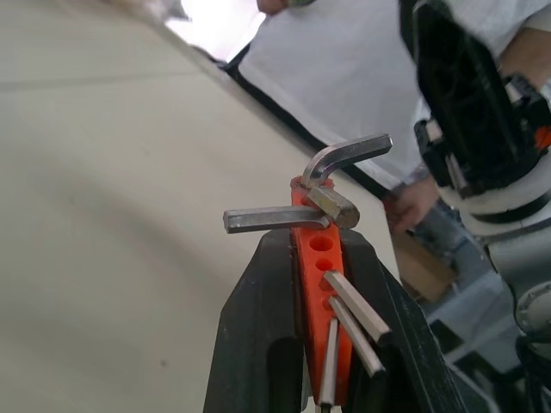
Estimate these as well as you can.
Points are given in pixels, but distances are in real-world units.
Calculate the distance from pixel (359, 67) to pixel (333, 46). Straight line: 53 millimeters.
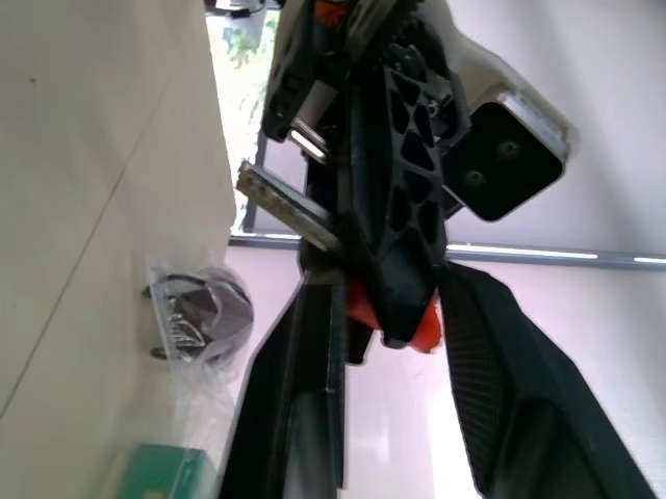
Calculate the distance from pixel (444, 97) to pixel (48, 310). Straight line: 308 millimeters.
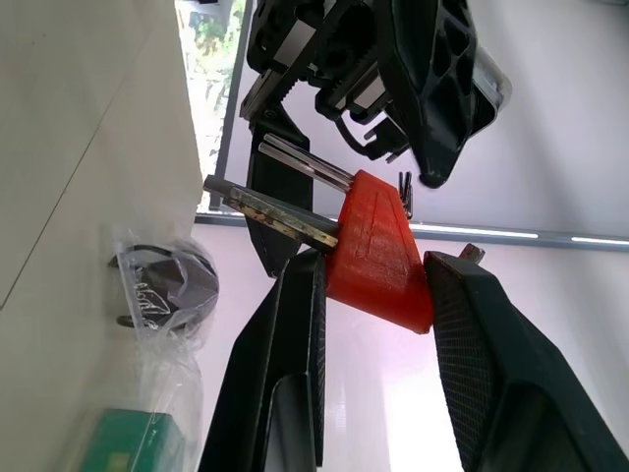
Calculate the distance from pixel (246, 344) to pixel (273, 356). Straight line: 6 millimeters.
